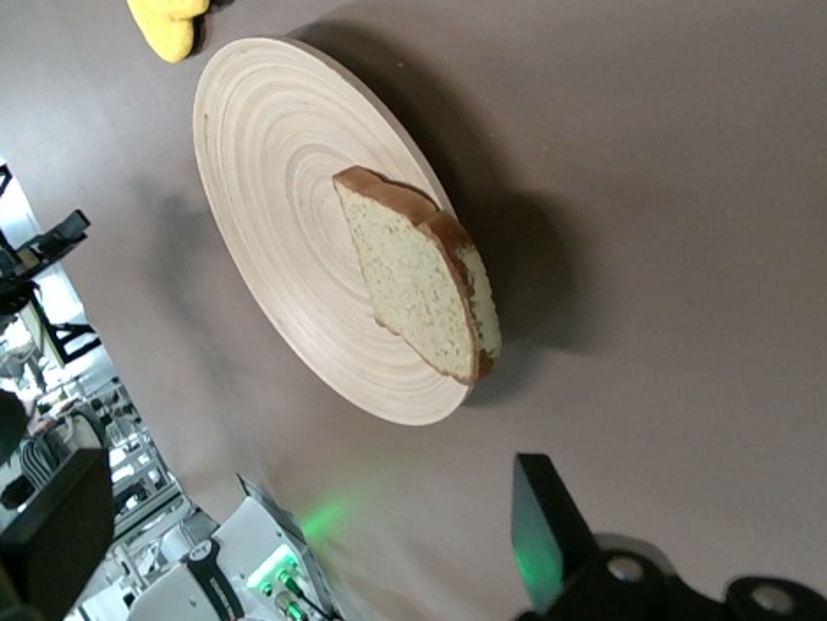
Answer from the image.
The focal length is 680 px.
Query: Hit the plate at (271, 199) sideways toward the farthest side edge of the frame. Which way is that, right or left?
Result: Right.
Query: To get the plate at (271, 199) out of the picture by the shortest sideways route, do I slide it left or right?
Result: Left.
